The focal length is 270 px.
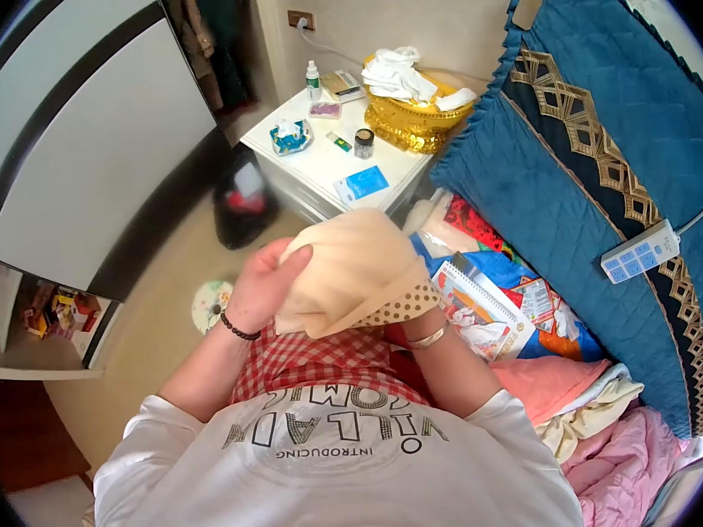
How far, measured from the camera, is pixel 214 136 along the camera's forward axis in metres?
0.882

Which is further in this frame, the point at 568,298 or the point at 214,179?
the point at 214,179

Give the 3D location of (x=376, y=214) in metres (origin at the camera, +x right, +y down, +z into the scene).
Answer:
(0.029, -0.058, 0.317)

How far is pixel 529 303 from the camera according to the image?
0.590 metres

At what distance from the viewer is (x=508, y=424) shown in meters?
0.231

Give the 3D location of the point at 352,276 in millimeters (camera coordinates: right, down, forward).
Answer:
(1, 14, 293)

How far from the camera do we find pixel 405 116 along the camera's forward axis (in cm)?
57.6

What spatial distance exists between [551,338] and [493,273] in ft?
0.879

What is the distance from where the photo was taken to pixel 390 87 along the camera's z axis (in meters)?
0.527

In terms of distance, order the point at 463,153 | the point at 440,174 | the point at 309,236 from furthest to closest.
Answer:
the point at 440,174
the point at 463,153
the point at 309,236

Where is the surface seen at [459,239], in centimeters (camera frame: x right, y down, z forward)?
(26.7, -5.9, 62.9)

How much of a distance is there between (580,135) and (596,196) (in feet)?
0.383

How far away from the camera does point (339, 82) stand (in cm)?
72.1

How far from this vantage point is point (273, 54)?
79.4 cm

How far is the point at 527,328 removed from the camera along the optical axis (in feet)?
1.895

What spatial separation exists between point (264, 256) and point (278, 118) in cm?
57.3

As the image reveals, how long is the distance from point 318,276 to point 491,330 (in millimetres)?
473

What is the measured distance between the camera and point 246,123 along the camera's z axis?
1.084m

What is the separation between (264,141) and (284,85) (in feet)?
1.652

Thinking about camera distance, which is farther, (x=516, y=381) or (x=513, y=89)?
(x=516, y=381)

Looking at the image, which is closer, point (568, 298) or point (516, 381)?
point (516, 381)

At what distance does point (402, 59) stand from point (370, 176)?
329 millimetres

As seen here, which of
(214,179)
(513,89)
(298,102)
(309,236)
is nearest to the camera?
(309,236)
